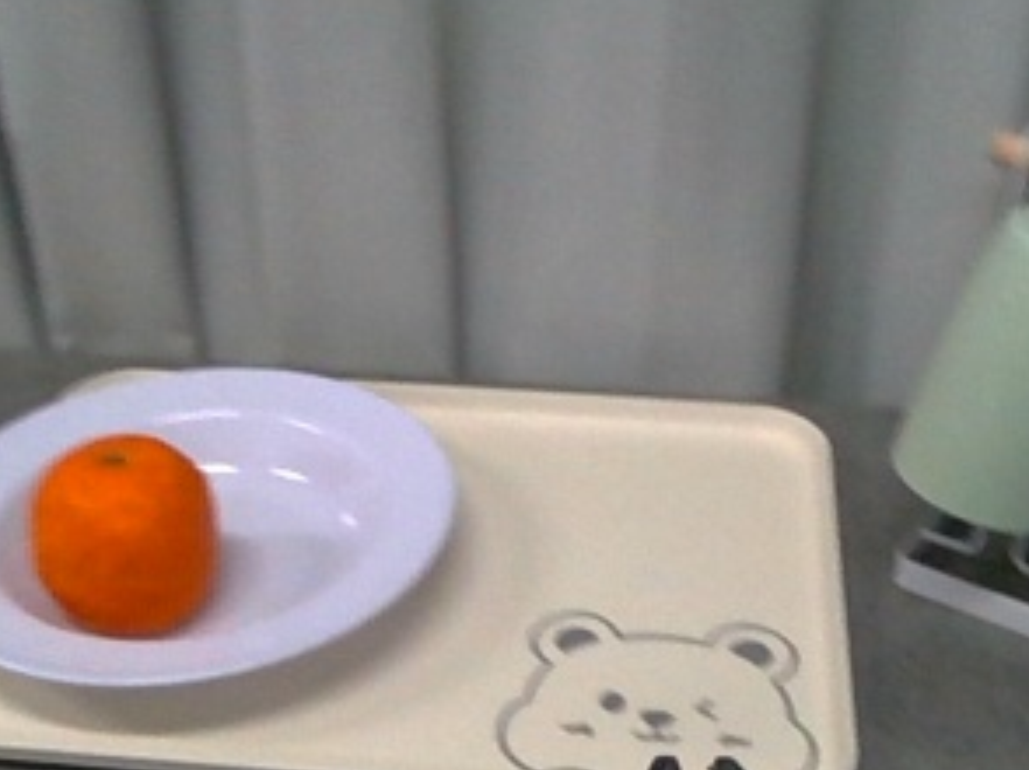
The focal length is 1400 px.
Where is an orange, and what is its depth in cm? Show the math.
Pixel: (117, 512)
Endpoints: (33, 535), (215, 535)
Size in pixels = 215 − 33 = 182 px
Real size ≈ 6.7 cm
Distance = focal length × real size / size in pixels = 1400 × 6.7 / 182 = 51.5 cm
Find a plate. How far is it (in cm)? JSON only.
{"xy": [337, 488], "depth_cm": 64.6}
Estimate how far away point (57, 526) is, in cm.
52.1
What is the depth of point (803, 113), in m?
0.671
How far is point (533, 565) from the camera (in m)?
0.607
